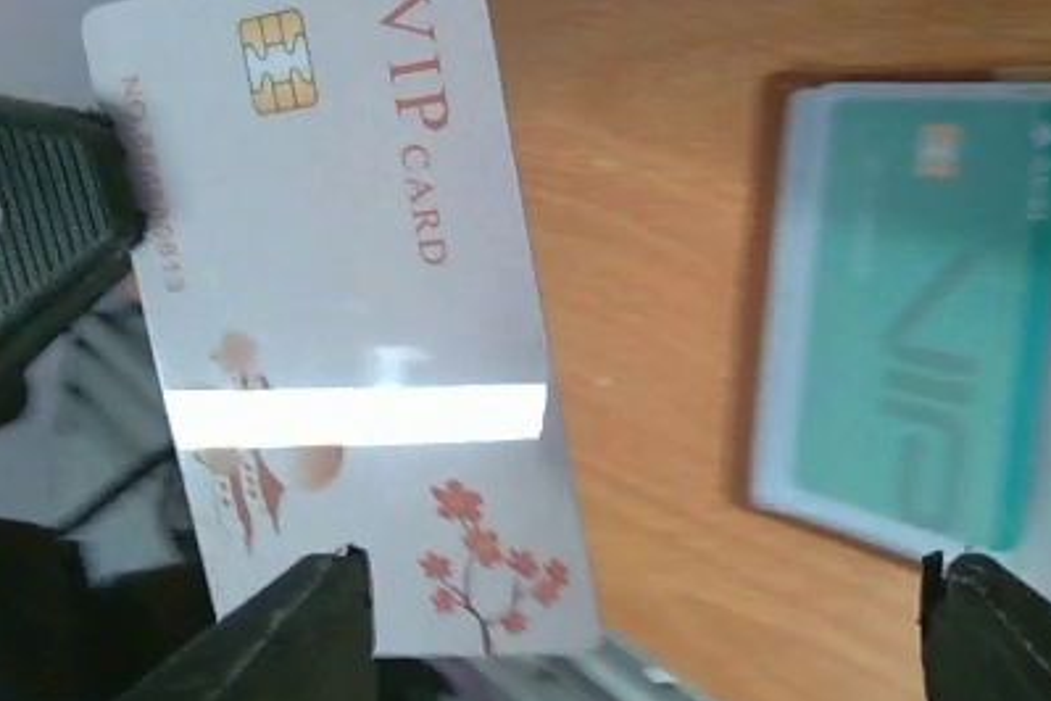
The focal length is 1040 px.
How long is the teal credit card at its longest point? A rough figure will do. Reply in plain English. Around 8 cm long.
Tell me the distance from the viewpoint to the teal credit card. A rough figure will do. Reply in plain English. Estimated at 20 cm.
